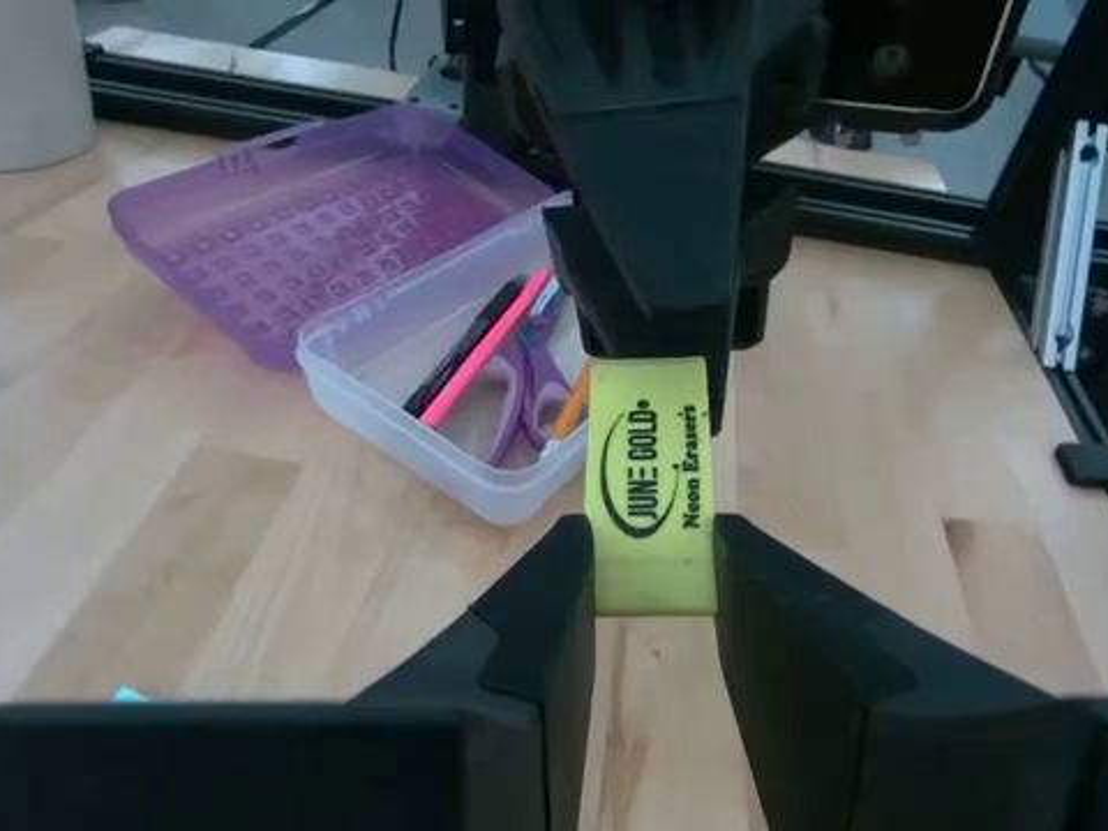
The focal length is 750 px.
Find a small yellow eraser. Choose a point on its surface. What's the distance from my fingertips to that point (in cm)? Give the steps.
Where the fingertips would meet: pixel (656, 553), depth ≈ 11.0 cm
Small yellow eraser: pixel (652, 481), depth ≈ 11.3 cm
Forward = object depth - fingertip depth = 11.3 - 11.0 = 0.3 cm
Right of the fingertips ≈ 0.0 cm
Down from the fingertips ≈ -1.0 cm
Straight-line distance = √(forward² + right² + down²) = √(0.3² + 0.0² + (-1.0)²) = 1.0 cm
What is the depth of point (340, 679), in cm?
25.2
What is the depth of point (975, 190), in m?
0.56
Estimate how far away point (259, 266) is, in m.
0.39
